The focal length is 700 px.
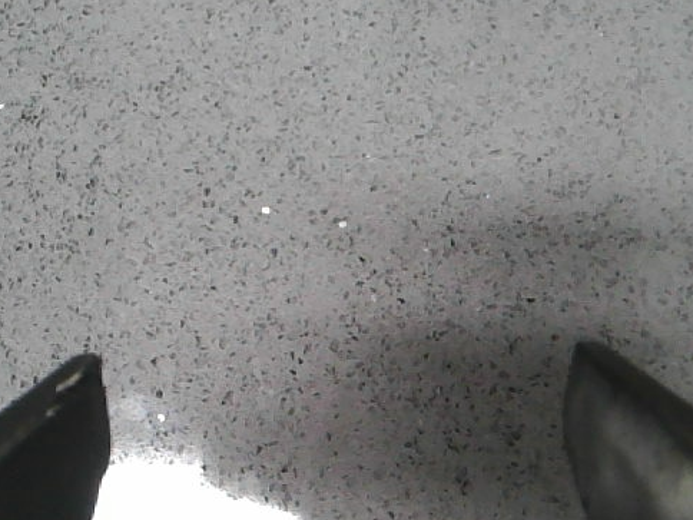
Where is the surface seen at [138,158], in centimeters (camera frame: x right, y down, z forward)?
(-7.7, -3.7, 25.7)

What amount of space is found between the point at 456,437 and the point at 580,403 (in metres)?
0.136

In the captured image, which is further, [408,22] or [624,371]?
[408,22]

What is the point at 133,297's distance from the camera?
248 millimetres

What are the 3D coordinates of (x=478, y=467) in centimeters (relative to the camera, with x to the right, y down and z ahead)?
(4.4, 6.8, 24.1)

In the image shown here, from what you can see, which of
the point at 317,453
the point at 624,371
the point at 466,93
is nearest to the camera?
the point at 624,371

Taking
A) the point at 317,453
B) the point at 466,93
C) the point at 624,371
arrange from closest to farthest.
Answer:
1. the point at 624,371
2. the point at 317,453
3. the point at 466,93

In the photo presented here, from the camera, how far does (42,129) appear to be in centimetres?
25.8

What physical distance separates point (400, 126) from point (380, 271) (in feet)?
0.180

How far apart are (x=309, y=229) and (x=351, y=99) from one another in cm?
5.2

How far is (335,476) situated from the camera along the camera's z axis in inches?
9.44

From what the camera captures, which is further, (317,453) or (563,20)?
(563,20)

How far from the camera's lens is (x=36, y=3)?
10.50 inches

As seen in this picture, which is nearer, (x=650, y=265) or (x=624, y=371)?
(x=624, y=371)

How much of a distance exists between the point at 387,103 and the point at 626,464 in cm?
18.6

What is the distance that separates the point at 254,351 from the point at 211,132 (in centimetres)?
8.2

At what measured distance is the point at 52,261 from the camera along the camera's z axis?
25.0 cm

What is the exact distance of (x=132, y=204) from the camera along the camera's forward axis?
0.254 meters

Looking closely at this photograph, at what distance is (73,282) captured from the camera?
24.9 cm

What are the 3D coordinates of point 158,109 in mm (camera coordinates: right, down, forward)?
(-71, -56, 260)

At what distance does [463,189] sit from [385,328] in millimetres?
58

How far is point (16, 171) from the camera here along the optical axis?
25.6 centimetres

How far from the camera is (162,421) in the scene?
0.793 ft
